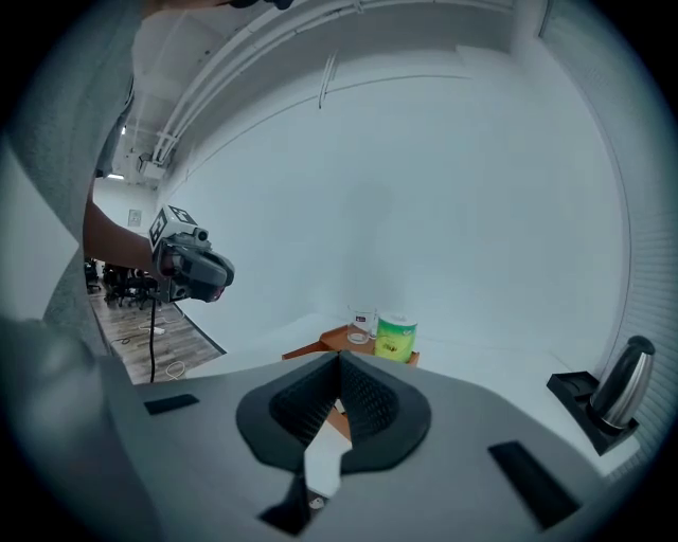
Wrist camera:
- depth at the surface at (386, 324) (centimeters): 34.4
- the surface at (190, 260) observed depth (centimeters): 17.7
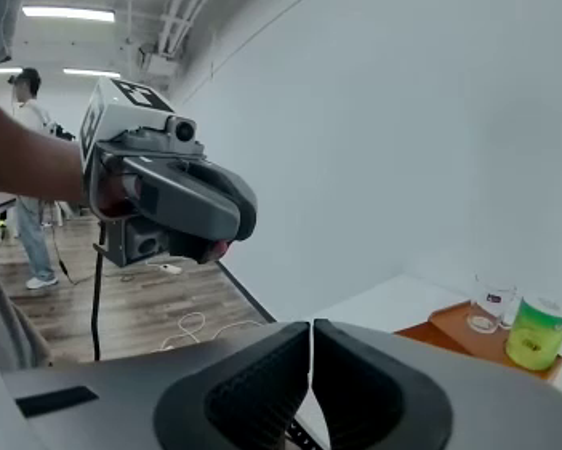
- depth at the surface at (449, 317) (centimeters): 41.7
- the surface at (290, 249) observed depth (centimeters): 140.9
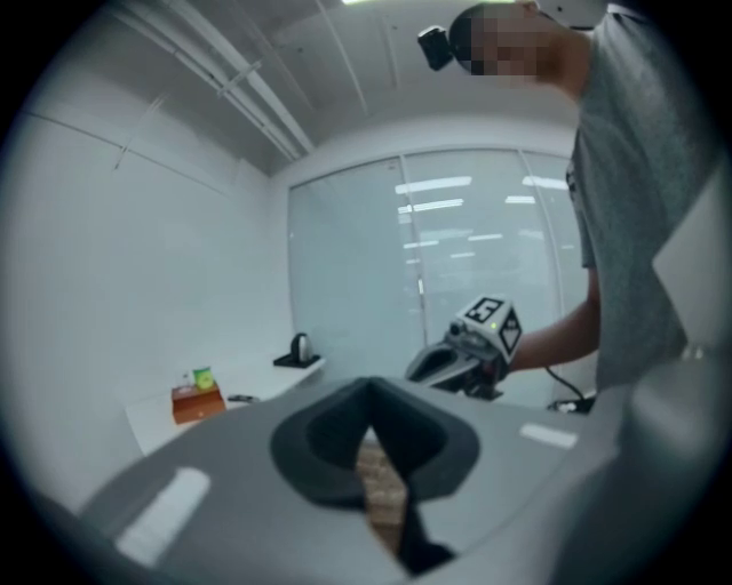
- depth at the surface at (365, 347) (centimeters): 128.9
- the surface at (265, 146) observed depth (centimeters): 152.5
